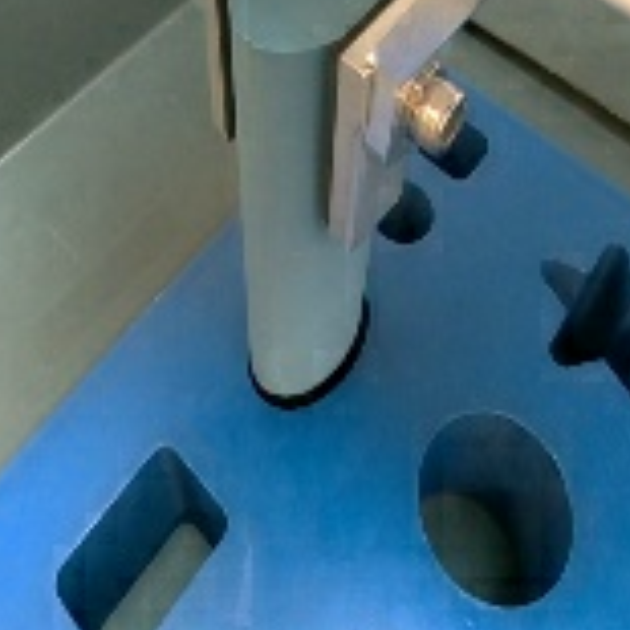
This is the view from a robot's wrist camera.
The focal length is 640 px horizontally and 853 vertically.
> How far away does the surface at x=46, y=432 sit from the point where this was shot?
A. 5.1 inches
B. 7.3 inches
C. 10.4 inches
B
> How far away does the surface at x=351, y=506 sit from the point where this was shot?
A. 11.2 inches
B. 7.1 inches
B
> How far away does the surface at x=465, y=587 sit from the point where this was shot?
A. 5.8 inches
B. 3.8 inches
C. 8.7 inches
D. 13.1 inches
C
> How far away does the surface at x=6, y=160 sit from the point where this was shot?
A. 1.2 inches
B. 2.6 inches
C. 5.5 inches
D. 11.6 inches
D
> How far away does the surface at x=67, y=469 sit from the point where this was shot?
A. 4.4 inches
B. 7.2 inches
B
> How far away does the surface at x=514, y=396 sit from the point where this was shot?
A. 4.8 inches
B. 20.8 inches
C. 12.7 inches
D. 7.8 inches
D
